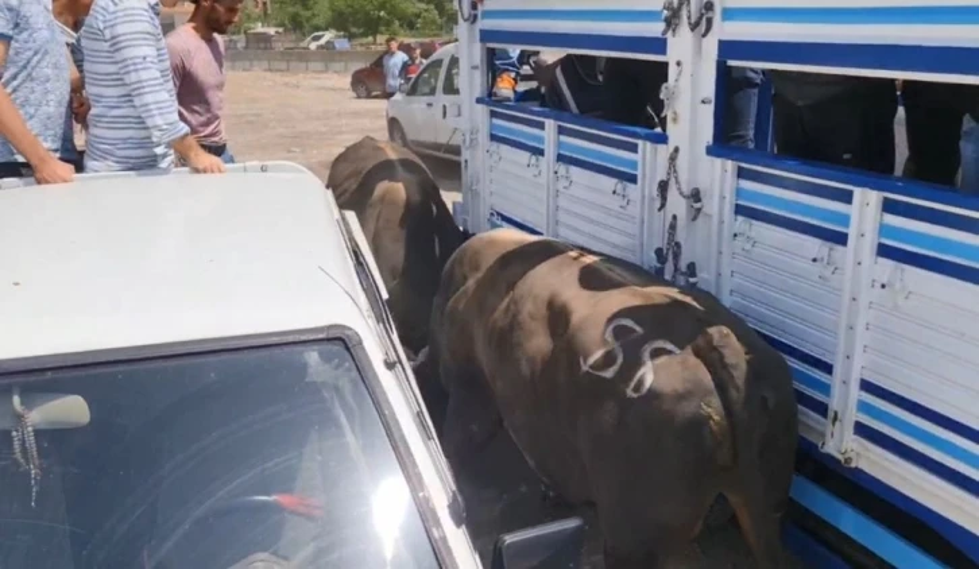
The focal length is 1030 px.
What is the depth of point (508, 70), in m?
6.400
